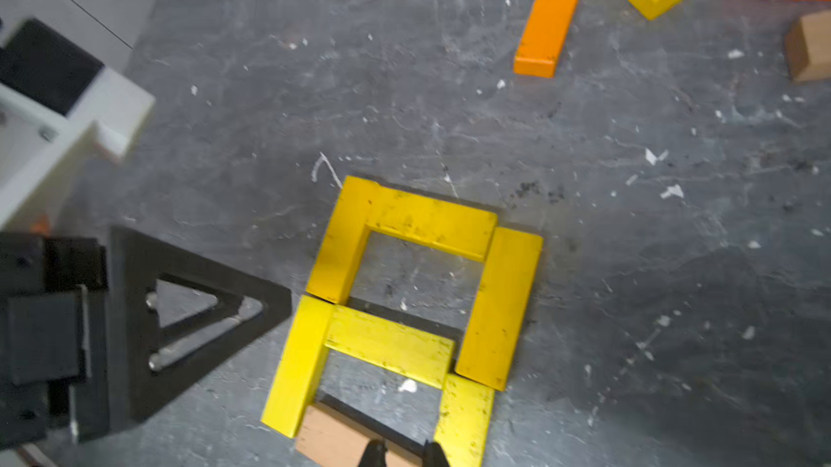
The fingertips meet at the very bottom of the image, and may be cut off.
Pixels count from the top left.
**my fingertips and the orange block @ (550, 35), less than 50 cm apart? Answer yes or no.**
Yes.

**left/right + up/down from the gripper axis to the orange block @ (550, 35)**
Right: 9.7 cm, up: 11.9 cm.

